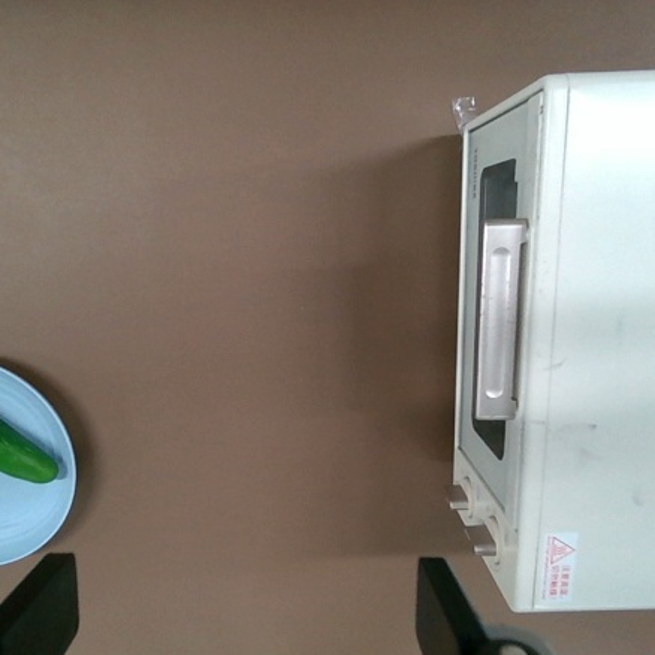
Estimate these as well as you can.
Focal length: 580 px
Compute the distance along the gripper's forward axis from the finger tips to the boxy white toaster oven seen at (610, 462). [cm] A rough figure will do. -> ~22 centimeters
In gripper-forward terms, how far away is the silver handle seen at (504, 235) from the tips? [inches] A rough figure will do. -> ~9 inches
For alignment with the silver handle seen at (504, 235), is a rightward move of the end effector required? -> yes
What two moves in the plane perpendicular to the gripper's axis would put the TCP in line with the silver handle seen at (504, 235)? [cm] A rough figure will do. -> 14 centimeters right and 10 centimeters up
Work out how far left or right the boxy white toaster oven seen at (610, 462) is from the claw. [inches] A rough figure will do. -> 9 inches right
